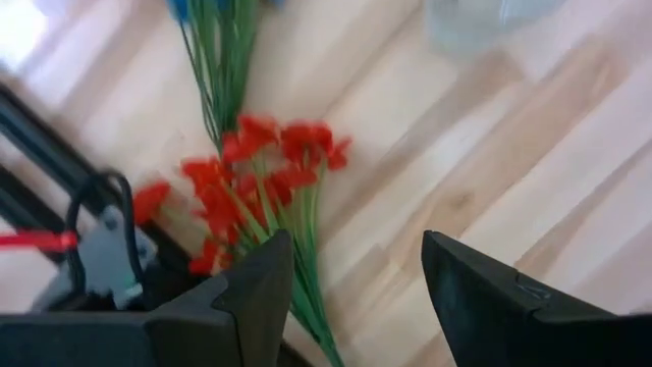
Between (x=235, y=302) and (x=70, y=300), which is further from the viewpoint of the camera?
(x=70, y=300)

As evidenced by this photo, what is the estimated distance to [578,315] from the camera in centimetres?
5.6

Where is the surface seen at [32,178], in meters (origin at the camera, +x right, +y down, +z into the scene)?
(-0.247, -0.006, 0.272)

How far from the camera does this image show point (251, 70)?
25.2cm

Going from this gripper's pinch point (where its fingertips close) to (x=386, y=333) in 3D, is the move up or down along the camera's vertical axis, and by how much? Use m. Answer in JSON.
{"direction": "down", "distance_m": 0.102}

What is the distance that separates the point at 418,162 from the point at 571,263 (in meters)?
0.14

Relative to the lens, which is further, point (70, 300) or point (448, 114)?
point (448, 114)

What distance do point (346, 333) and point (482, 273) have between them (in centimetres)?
22.3

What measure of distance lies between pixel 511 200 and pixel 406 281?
0.10 metres

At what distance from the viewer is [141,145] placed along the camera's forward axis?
0.874 feet

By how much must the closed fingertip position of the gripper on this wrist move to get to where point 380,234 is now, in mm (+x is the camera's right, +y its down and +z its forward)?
(30, 19, 150)

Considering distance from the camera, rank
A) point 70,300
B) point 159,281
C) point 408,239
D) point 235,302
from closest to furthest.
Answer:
point 235,302, point 70,300, point 159,281, point 408,239

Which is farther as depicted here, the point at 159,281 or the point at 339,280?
the point at 339,280

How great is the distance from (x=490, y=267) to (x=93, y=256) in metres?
0.28

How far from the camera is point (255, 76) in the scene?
0.25m

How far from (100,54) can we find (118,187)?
0.11m

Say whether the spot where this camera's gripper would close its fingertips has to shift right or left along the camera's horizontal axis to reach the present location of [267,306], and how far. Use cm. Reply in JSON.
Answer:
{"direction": "left", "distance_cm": 2.4}

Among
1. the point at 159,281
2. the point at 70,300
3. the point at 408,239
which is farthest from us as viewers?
the point at 408,239

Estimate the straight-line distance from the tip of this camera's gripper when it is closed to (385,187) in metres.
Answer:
0.15

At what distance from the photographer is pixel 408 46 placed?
241mm

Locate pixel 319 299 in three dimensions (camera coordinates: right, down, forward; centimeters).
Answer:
(-0.7, 8.8, 25.8)

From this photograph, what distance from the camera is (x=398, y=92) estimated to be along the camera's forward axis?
0.24 m

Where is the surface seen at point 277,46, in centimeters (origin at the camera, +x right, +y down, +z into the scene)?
(-3.9, -10.6, 24.8)

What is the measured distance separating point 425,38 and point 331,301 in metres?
0.21

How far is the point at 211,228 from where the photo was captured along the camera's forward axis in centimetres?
25.9

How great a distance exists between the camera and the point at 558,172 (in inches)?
9.59

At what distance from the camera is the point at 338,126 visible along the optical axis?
0.25m
